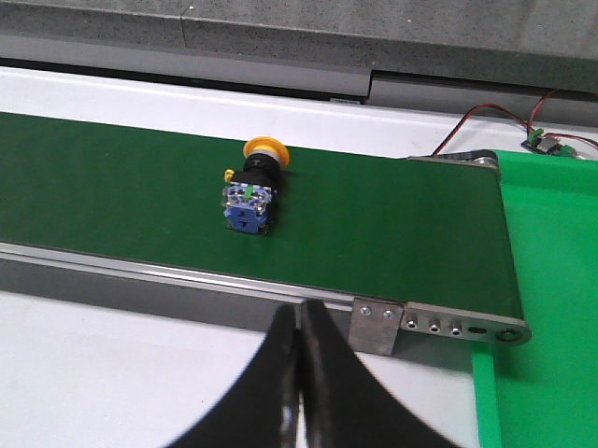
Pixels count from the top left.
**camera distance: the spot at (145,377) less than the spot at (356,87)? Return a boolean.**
true

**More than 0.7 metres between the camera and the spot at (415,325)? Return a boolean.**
false

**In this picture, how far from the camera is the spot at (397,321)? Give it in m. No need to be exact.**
approximately 0.32 metres

